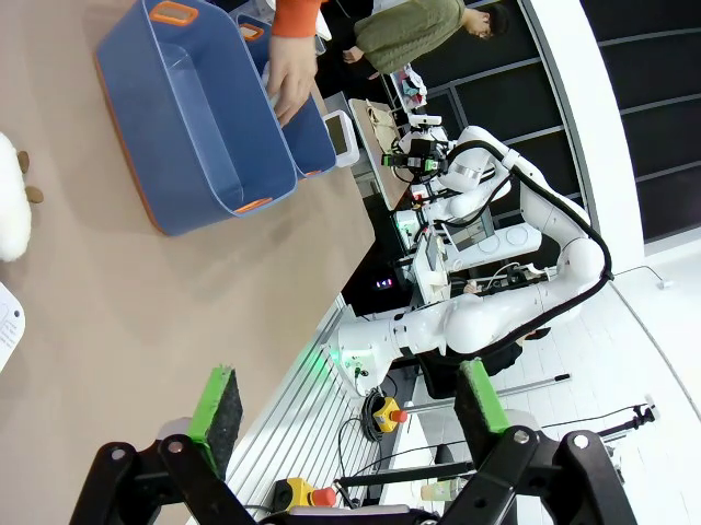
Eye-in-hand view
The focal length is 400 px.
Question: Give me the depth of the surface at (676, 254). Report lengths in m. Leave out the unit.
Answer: 3.109

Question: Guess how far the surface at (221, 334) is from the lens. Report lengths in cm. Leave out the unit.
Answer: 44.5

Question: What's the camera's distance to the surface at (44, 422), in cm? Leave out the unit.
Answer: 21.8

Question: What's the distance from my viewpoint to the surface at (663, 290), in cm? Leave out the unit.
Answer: 285.5

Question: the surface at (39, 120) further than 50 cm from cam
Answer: No.

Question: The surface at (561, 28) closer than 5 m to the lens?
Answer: Yes.

